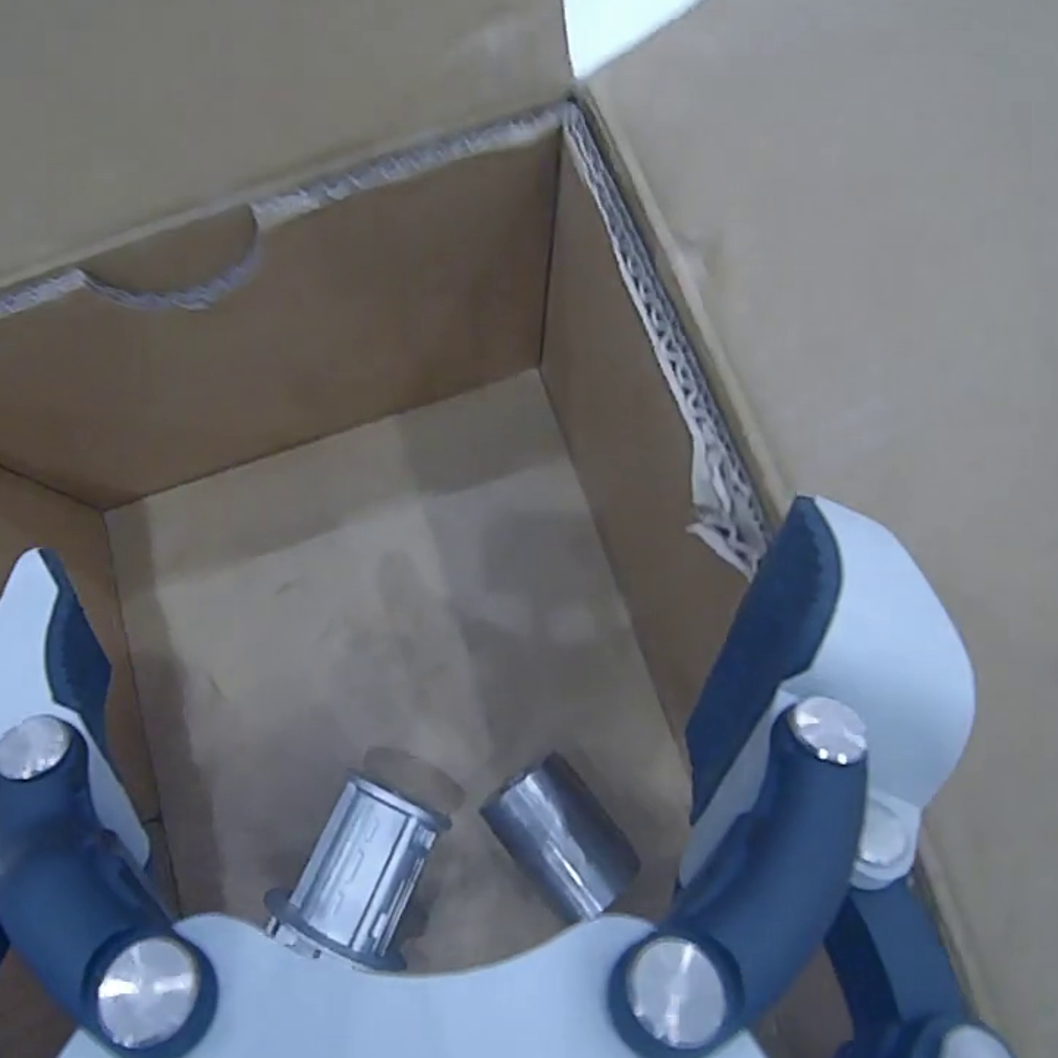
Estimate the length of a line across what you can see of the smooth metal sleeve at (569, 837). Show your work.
Physical size ≈ 3.5 cm
Edge pixels: (525, 872), (605, 810)
Size in the image = √((605 - 525)² + (872 - 810)²) = 101 px
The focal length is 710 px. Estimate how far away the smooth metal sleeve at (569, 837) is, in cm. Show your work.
Depth = focal length × physical size / size in the image = 710 × 3.5 / 101 = 24.6 cm
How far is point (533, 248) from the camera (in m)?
0.237
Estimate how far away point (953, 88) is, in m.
0.136
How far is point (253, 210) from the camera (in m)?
0.188
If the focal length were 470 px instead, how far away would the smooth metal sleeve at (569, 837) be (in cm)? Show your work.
Depth = focal length × physical size / size in the image = 470 × 3.5 / 101 = 16.3 cm
